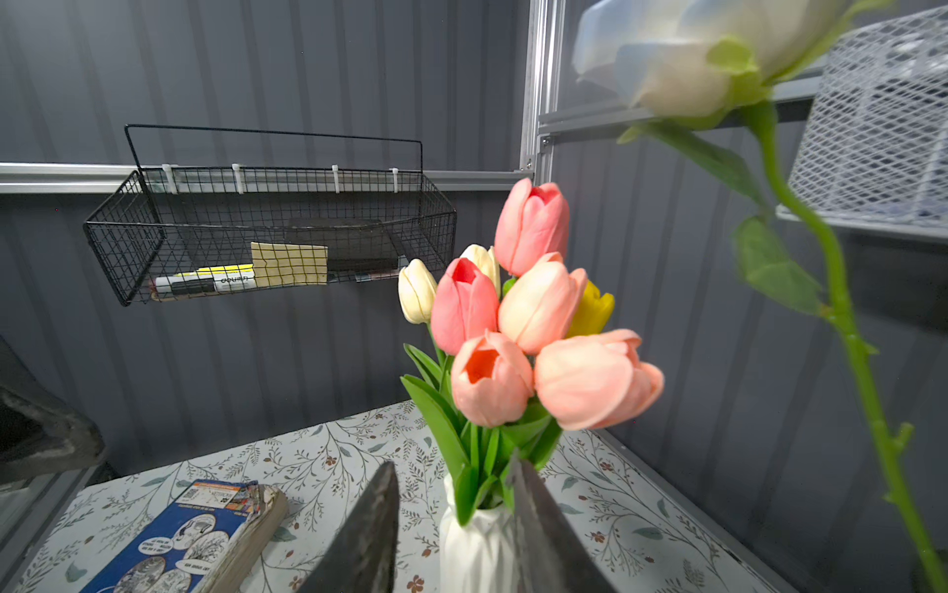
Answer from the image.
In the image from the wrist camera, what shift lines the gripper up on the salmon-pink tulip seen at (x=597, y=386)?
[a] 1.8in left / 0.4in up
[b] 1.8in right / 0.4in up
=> b
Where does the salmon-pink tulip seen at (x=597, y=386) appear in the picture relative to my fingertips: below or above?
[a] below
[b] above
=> b
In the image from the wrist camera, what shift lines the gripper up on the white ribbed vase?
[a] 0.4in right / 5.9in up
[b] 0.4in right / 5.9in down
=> b
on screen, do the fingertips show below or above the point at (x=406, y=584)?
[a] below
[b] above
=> b
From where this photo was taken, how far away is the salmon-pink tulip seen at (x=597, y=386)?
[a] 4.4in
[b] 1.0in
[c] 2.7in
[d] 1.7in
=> a
